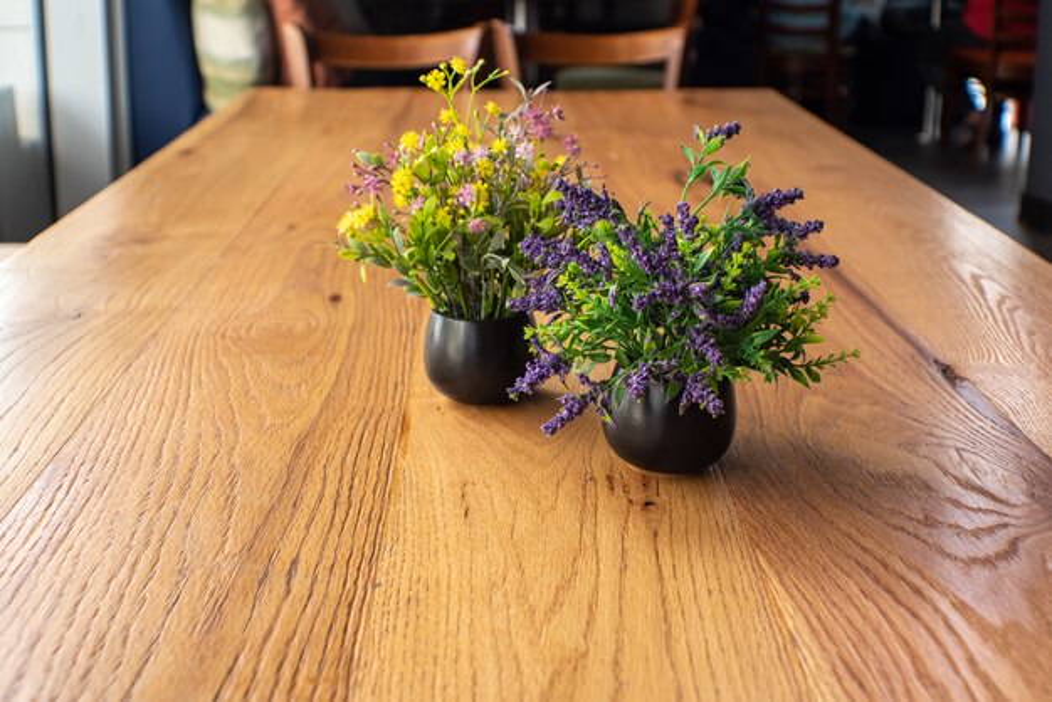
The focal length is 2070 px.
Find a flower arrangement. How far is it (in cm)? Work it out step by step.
Location: (674, 291)
Endpoints: (530, 331), (836, 257)
Size in pixels = √((836 - 530)² + (331 - 257)²) = 315 px
Physical size ≈ 20.4 cm
Depth = focal length · physical size / size in pixels = 2070 · 20.4 / 315 = 134.1 cm
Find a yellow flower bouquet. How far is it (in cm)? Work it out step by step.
Location: (459, 197)
Endpoints: (405, 288), (523, 89)
Size in pixels = √((523 - 405)² + (288 - 89)²) = 231 px
Physical size ≈ 16.3 cm
Depth = focal length · physical size / size in pixels = 2070 · 16.3 / 231 = 146.1 cm
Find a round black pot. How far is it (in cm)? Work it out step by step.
Location: (671, 432)
Endpoints: (604, 432), (733, 432)
Size in pixels = 733 - 604 = 129 px
Physical size ≈ 8.7 cm
Depth = focal length · physical size / size in pixels = 2070 · 8.7 / 129 = 139.6 cm
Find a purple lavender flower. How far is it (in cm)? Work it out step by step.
Location: (562, 256)
Endpoints: (520, 244), (609, 269)
Size in pixels = √((609 - 520)² + (269 - 244)²) = 92 px
Physical size ≈ 6.1 cm
Depth = focal length · physical size / size in pixels = 2070 · 6.1 / 92 = 137.2 cm
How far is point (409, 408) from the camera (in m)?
1.56
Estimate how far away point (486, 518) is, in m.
1.36
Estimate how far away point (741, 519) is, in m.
1.35
